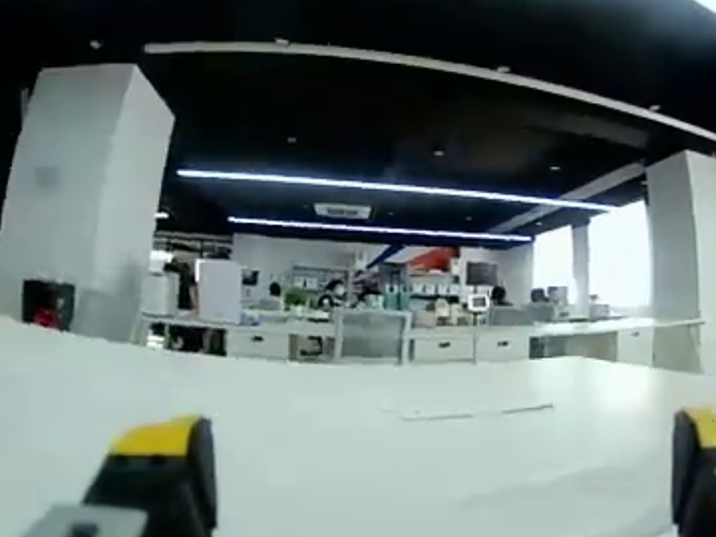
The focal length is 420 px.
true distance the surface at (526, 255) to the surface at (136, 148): 5.0 m.
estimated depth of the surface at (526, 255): 5.6 m.
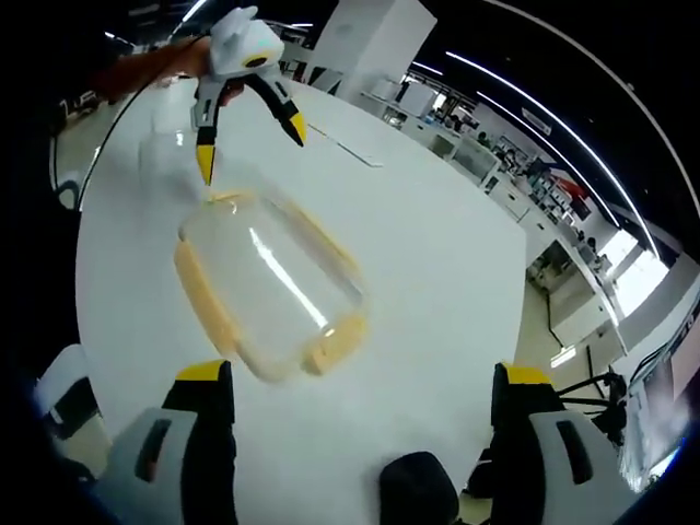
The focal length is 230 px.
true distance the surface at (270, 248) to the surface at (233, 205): 0.1 m.
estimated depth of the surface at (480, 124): 4.5 m.
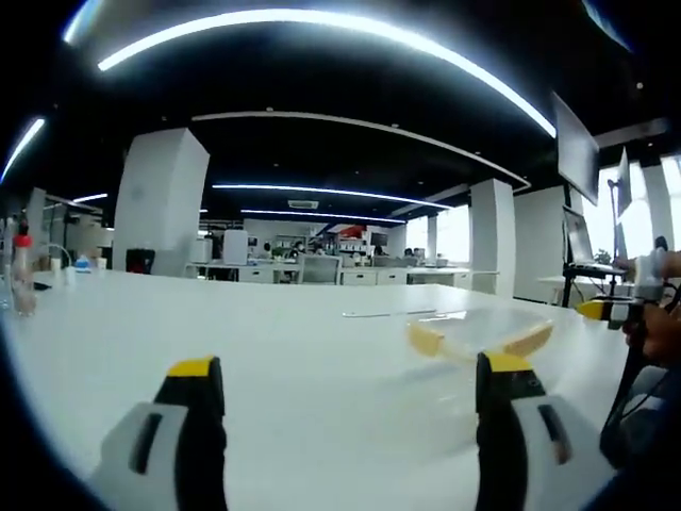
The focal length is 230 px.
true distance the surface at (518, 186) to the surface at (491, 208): 1.3 m.
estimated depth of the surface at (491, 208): 3.8 m.
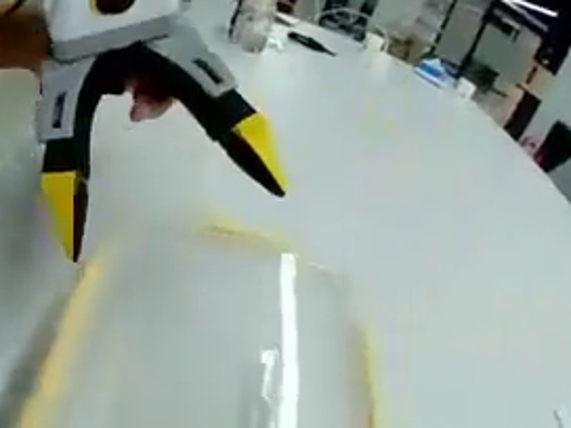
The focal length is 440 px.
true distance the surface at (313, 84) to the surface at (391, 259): 0.5 m.
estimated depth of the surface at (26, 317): 0.2 m.
